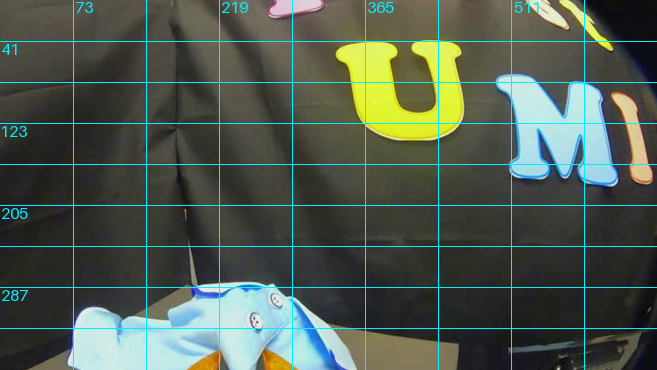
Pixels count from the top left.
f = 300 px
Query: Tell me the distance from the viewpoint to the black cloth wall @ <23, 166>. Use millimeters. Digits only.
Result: 395
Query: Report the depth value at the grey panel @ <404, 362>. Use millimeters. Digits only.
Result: 239
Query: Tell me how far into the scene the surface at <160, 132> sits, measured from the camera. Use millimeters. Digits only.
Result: 712
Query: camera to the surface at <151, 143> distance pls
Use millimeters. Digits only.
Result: 691
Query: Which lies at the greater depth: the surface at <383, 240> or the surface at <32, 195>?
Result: surface at <383, 240>
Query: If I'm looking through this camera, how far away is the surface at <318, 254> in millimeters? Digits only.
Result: 802
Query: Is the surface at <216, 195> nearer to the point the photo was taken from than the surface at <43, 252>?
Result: no
